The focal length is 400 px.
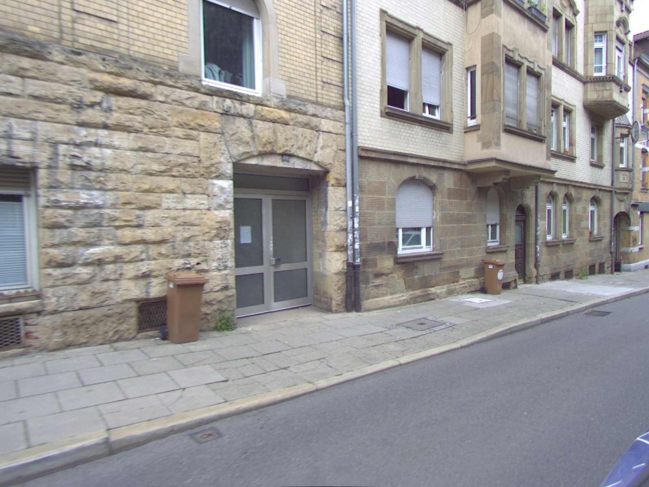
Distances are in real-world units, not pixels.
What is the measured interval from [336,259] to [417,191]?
298cm

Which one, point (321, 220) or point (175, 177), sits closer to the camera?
point (175, 177)

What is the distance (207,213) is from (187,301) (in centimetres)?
140

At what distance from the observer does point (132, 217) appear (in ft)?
17.9

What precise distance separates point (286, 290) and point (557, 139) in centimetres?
1251

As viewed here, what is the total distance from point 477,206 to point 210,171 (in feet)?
25.1

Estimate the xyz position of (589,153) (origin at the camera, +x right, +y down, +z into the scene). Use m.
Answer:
(10.87, -3.54, 16.43)

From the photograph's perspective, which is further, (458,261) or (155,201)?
(458,261)

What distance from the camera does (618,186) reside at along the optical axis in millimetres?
18716

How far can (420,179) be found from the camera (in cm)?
960

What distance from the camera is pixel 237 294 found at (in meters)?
7.30

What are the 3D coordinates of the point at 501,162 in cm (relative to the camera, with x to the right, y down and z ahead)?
(440, -194, 999)

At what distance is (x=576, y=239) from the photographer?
15514 mm

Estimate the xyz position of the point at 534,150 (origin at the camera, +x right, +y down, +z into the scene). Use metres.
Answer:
(5.95, -2.53, 11.37)

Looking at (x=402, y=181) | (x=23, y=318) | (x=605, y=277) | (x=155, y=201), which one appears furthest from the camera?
(x=605, y=277)

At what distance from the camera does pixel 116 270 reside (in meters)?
5.37

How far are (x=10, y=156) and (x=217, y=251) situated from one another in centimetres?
277

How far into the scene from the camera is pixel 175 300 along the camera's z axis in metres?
5.47

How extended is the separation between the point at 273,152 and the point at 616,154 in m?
18.6

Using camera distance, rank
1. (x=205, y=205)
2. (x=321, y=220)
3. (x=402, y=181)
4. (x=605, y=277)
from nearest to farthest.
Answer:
(x=205, y=205) → (x=321, y=220) → (x=402, y=181) → (x=605, y=277)

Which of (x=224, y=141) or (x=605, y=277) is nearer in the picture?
(x=224, y=141)

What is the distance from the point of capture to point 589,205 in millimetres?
16638

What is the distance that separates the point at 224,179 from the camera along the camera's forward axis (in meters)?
6.36
